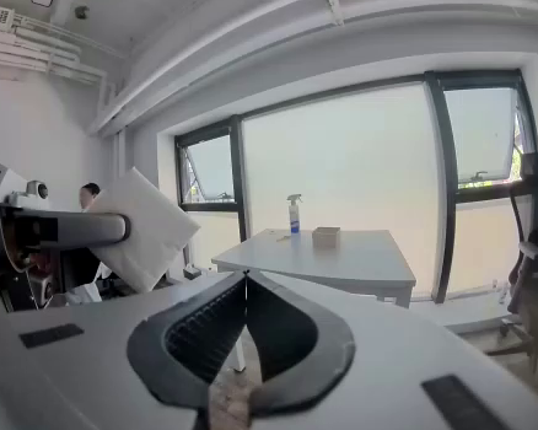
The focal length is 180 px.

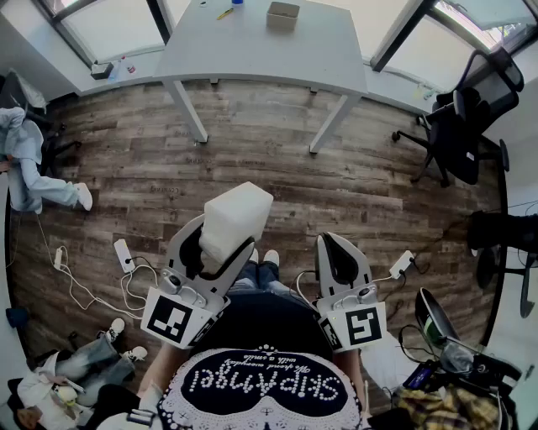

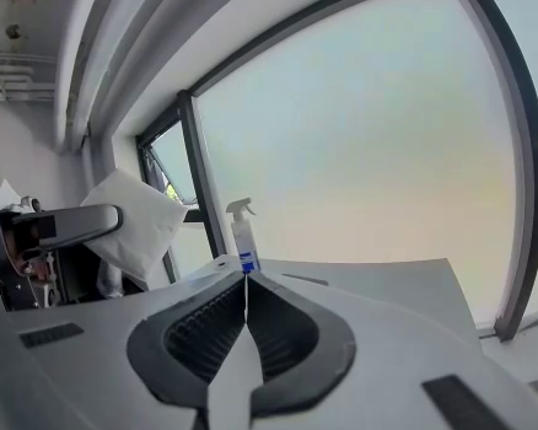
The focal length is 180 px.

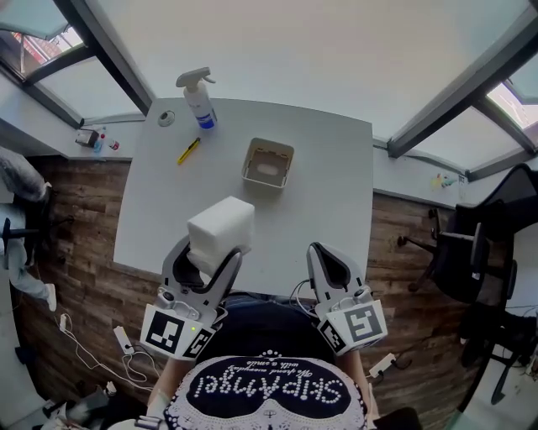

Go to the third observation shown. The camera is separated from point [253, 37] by 68 cm.
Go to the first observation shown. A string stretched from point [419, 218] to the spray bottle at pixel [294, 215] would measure 95 cm.
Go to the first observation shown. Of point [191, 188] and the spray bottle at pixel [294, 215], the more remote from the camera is point [191, 188].
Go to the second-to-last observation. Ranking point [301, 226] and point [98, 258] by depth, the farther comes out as point [301, 226].
